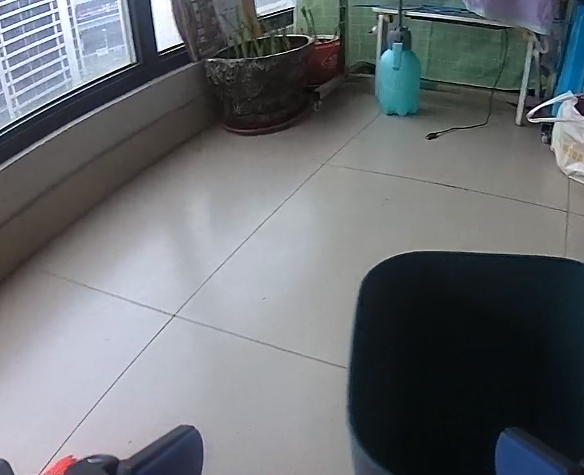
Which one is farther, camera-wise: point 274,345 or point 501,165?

point 501,165

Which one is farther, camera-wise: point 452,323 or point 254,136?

point 254,136

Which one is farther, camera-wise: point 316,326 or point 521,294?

point 316,326

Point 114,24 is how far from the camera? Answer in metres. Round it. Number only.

1.21

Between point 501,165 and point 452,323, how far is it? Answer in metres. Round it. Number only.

0.87

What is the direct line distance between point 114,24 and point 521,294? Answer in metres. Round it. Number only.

1.22

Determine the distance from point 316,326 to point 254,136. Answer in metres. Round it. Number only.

0.80

